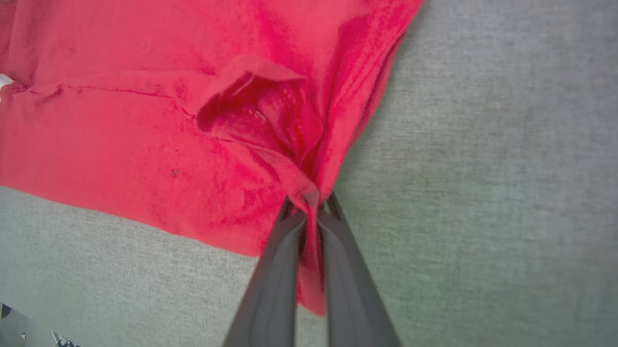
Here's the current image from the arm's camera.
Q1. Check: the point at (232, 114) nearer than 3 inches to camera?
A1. no

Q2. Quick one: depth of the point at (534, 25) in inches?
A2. 3.7 inches

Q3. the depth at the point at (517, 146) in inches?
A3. 3.7 inches

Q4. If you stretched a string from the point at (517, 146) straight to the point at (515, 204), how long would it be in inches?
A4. 0.9 inches

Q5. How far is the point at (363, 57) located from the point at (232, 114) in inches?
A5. 2.7 inches

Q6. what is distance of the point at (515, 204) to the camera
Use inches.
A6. 3.7 inches

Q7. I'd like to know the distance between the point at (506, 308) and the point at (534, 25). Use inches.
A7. 4.8 inches

